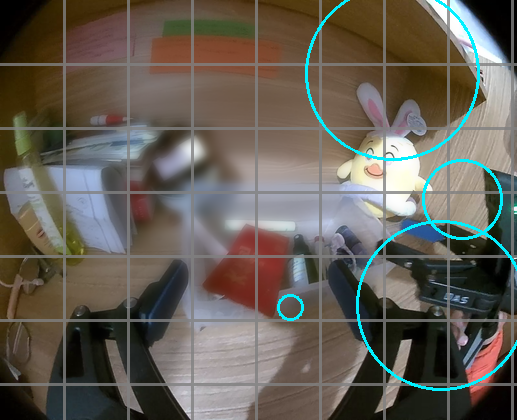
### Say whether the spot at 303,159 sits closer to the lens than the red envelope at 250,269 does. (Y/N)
N.

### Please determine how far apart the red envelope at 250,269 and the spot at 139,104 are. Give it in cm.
The distance from the red envelope at 250,269 to the spot at 139,104 is 29.8 cm.

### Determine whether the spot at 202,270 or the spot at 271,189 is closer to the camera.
Of the spot at 202,270 and the spot at 271,189, the lower depth value goes to the spot at 202,270.

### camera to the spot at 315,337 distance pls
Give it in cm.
The spot at 315,337 has a depth from the camera of 18.6 cm.

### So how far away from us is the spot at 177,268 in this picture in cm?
In this image, the depth of the spot at 177,268 is roughly 9.5 cm.

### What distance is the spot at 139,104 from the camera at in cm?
In camera coordinates, the spot at 139,104 has a depth of 24.5 cm.

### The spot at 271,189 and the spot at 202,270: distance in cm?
As the crow flies, the spot at 271,189 to the spot at 202,270 is 14.2 cm.

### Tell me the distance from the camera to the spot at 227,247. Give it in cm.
The range from the camera to the spot at 227,247 is 27.3 cm.

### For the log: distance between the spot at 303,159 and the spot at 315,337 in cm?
The distance separating the spot at 303,159 and the spot at 315,337 is roughly 33.0 cm.

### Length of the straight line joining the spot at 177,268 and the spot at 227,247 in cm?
The distance separating the spot at 177,268 and the spot at 227,247 is roughly 18.0 cm.

